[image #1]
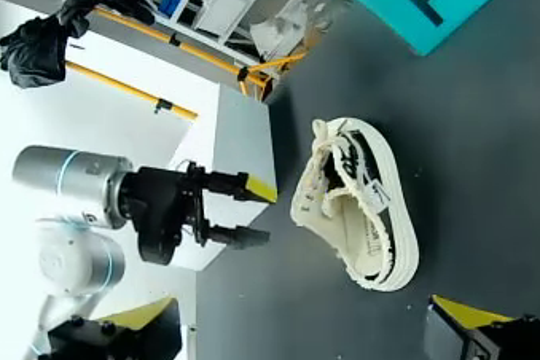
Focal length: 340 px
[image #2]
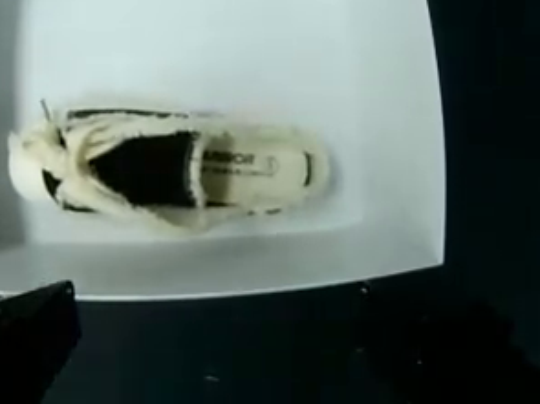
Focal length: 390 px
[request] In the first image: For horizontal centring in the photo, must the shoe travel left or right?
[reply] Left
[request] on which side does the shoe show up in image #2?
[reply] Left
